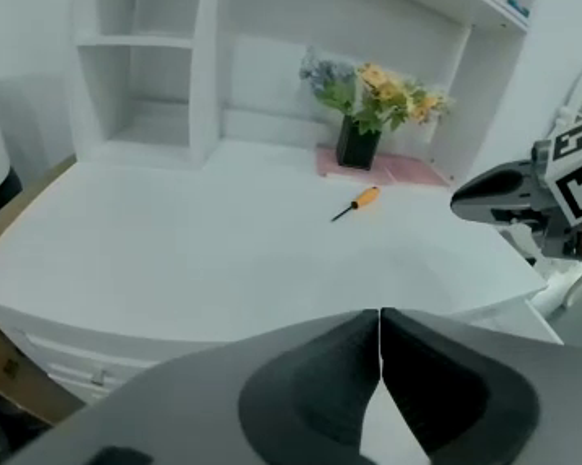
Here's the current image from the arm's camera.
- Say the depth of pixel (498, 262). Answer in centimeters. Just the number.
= 38.9
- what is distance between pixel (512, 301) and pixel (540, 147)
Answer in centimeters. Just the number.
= 32.6
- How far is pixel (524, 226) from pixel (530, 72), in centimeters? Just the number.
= 69.9
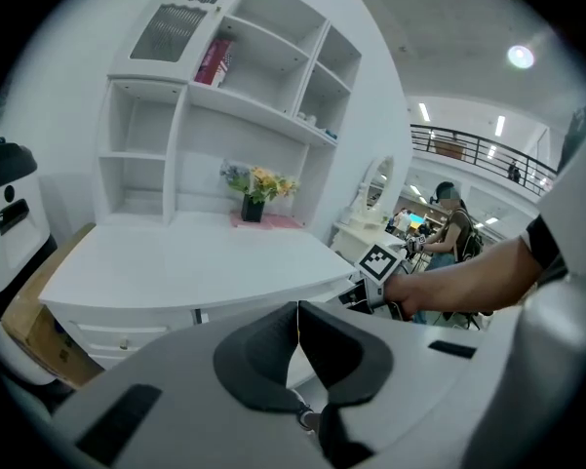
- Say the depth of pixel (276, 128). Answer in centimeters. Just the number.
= 67.9
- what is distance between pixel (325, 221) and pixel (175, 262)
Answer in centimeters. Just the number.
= 113.9
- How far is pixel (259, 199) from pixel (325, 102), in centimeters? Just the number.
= 75.4
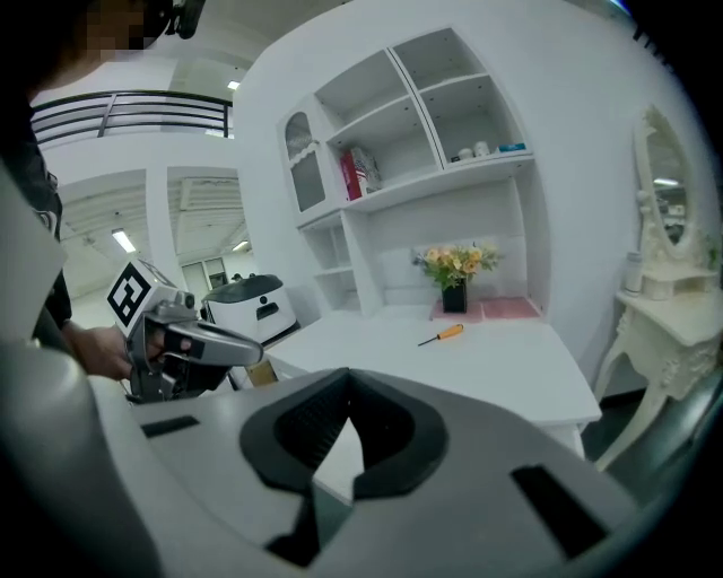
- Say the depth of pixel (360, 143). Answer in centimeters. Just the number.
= 67.1
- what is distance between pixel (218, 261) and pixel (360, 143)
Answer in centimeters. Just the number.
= 518.4
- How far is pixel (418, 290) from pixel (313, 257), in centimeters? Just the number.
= 57.6
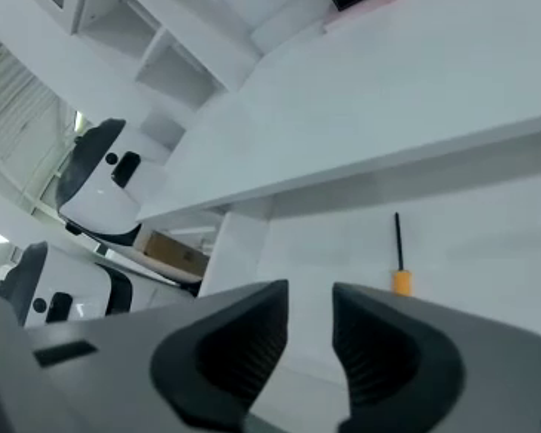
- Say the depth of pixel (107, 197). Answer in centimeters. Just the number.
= 89.2
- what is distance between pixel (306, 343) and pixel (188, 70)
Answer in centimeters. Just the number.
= 92.7
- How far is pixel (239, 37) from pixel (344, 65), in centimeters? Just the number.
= 51.4
